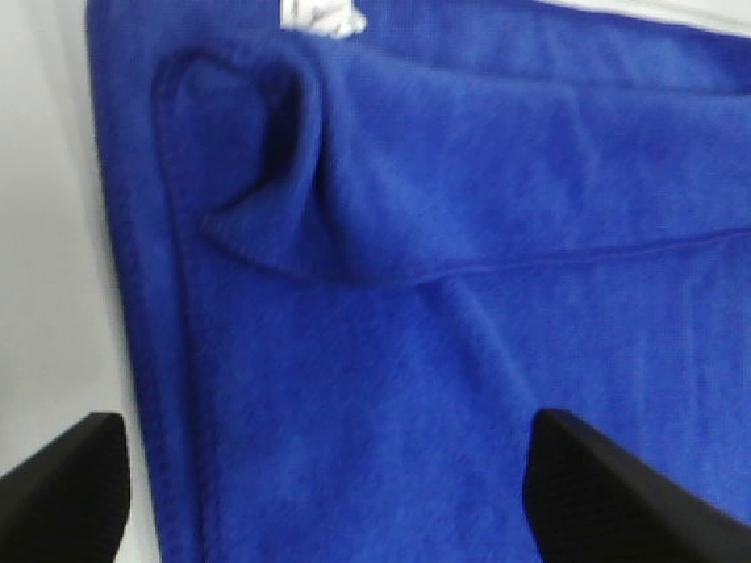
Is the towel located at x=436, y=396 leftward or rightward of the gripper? Right
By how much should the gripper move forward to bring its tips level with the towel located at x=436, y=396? Roughly 3.3in
